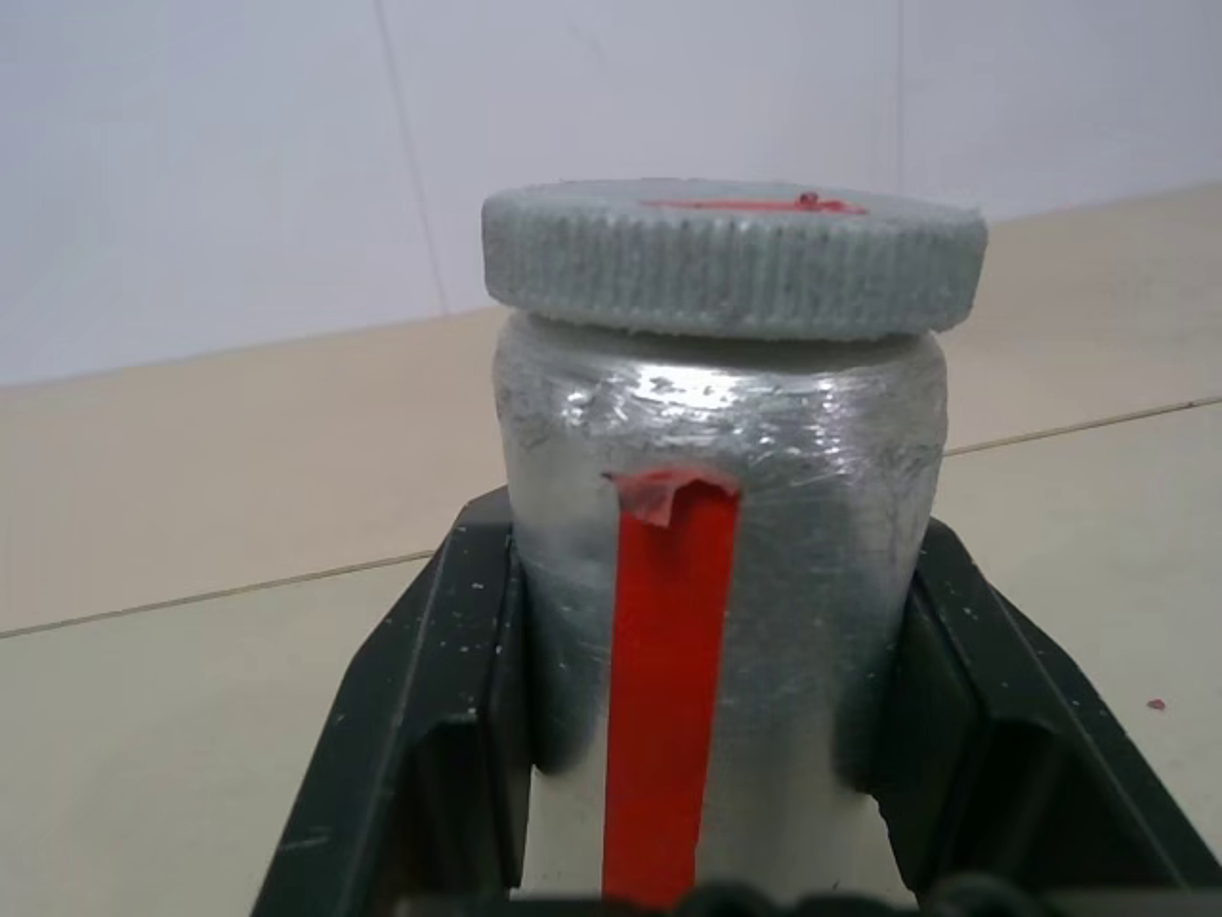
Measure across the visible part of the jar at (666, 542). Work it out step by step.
True size ≈ 3.6 cm
Endpoints: (516, 542), (919, 542)
Apparent size = 919 − 516 = 403 px
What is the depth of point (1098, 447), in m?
0.25
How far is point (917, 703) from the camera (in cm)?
6.7
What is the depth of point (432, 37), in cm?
50.3
